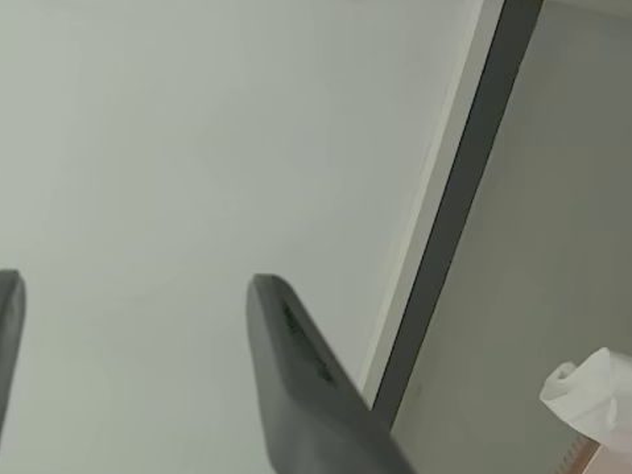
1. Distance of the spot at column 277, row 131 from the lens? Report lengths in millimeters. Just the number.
694
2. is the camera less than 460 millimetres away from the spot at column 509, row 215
no
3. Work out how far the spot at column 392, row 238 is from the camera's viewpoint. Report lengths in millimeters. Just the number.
811
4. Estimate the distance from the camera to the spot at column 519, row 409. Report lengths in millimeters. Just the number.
744
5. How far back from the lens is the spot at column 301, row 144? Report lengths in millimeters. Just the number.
712
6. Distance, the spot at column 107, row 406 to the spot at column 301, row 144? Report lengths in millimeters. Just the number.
408
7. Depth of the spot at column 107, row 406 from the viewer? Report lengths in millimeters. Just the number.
789
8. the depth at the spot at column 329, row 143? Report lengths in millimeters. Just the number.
722
